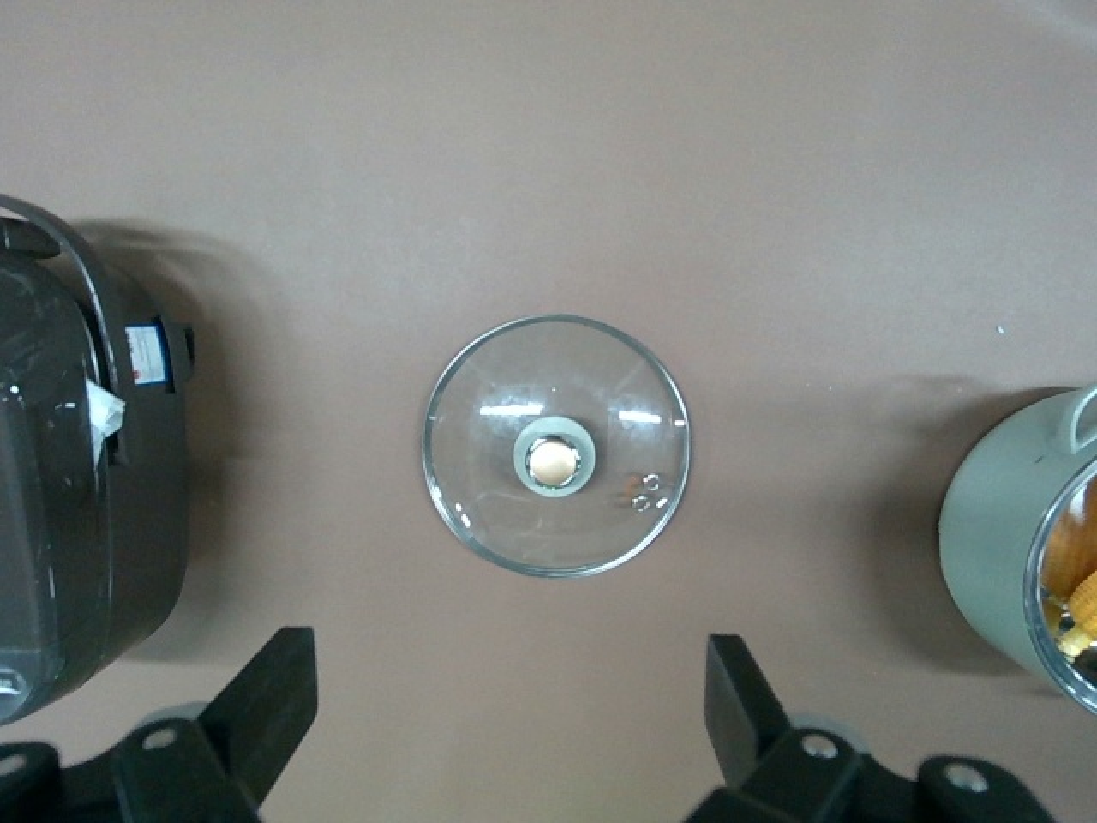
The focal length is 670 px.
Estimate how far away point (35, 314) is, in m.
0.447
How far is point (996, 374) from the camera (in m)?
0.572
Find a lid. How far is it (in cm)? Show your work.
Location: (557, 427)
Edges: (424, 445), (688, 445)
Size in pixels = 688 - 424 = 264 px
Real size: about 23.8 cm
Depth = focal length * real size / size in pixels = 670 * 23.8 / 264 = 60.4 cm
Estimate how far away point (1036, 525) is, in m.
0.459
